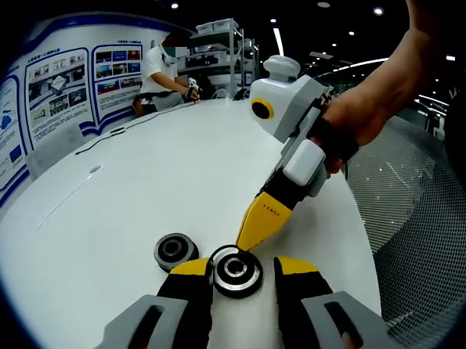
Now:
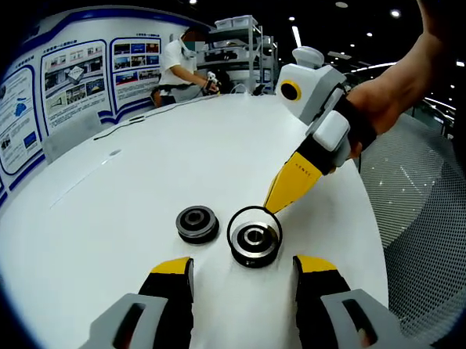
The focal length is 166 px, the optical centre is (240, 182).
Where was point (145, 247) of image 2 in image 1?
[128, 277]
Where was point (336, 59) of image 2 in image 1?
[317, 59]
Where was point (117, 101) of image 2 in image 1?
[99, 111]
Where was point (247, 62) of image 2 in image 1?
[228, 66]
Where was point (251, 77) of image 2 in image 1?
[233, 81]
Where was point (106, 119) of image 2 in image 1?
[88, 130]
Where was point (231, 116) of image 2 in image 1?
[211, 124]
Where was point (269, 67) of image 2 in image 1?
[250, 70]
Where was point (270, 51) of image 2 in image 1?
[251, 54]
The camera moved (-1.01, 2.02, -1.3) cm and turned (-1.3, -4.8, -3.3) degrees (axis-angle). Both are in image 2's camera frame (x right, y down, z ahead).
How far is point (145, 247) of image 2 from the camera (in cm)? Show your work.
Match in image 1: (128, 277)
Lens distortion: too large to triangulate
Depth by eye ~ 14.7 cm
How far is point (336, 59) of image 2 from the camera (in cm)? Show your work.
Match in image 1: (317, 59)
Lens distortion: too large to triangulate
Depth by eye ~ 349.8 cm
